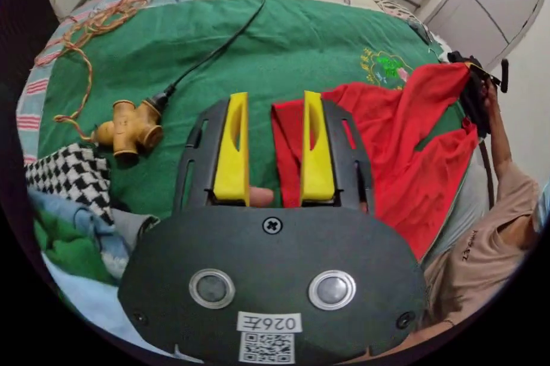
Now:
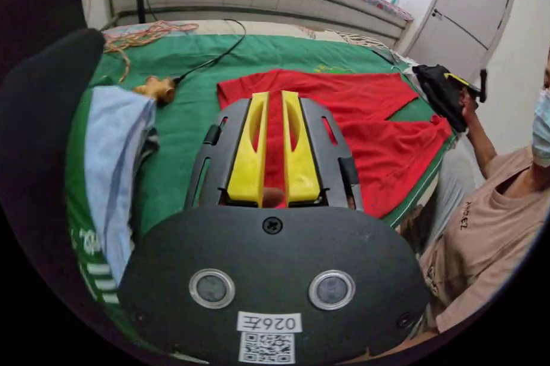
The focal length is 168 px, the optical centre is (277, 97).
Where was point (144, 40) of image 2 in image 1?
[112, 21]
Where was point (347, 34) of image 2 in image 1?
[379, 0]
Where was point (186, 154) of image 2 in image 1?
hidden
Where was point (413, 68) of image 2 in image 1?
[449, 55]
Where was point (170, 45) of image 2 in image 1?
[150, 25]
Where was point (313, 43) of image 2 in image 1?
[350, 11]
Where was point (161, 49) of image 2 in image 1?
[136, 34]
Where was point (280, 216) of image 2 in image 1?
on the gripper
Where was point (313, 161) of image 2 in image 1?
moved
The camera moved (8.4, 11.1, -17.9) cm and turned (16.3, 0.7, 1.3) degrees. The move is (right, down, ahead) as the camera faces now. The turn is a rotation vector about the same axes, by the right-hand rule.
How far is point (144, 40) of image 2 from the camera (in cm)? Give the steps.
Match in image 1: (112, 21)
Lens distortion: too large to triangulate
Depth ≈ 46.3 cm
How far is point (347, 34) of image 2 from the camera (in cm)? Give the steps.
Match in image 1: (379, 0)
Lens distortion: too large to triangulate
Depth ≈ 108.6 cm
